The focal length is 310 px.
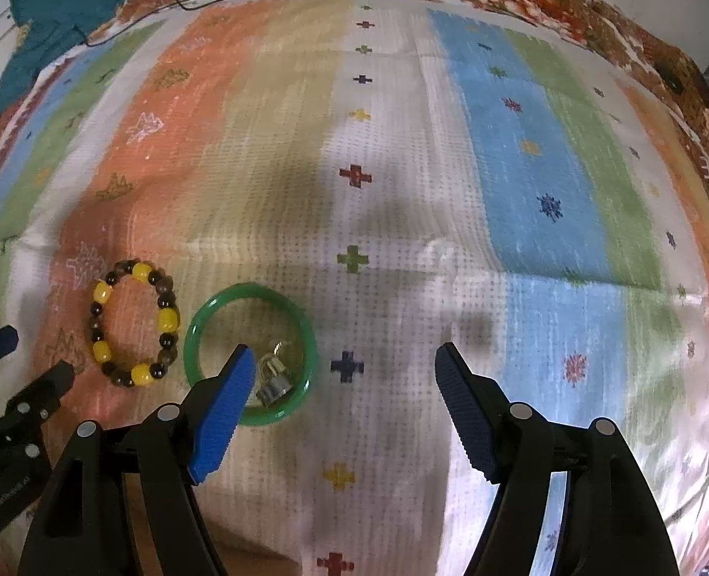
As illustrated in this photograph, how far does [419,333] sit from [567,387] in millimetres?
102

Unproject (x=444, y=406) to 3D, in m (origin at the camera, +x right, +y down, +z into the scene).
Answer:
(0.045, 0.060, 0.144)

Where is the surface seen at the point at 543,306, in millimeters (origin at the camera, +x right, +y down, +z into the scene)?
(110, 12, 159)

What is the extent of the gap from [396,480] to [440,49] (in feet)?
1.199

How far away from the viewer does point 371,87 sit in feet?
0.705

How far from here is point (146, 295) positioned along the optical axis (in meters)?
0.159

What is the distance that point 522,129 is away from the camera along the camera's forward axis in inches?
8.37

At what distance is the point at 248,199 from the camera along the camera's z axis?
176 millimetres

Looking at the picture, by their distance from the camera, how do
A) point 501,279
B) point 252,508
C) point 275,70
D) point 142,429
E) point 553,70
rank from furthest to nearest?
point 553,70
point 275,70
point 501,279
point 252,508
point 142,429

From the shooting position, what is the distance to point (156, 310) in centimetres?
15.6

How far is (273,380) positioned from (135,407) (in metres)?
0.089

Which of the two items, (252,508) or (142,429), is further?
(252,508)

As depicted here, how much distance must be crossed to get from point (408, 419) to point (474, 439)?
6.7 centimetres

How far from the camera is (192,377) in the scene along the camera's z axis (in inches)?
5.71

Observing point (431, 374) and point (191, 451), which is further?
point (431, 374)

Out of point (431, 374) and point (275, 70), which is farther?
point (275, 70)

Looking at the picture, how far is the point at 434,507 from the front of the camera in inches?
4.98

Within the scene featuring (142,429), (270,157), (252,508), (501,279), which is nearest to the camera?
(142,429)

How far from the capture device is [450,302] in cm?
15.9

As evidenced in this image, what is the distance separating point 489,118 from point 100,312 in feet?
1.054

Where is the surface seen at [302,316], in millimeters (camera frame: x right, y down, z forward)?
(-26, 15, 155)

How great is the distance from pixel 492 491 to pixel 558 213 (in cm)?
18.6

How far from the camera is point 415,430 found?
0.141 m
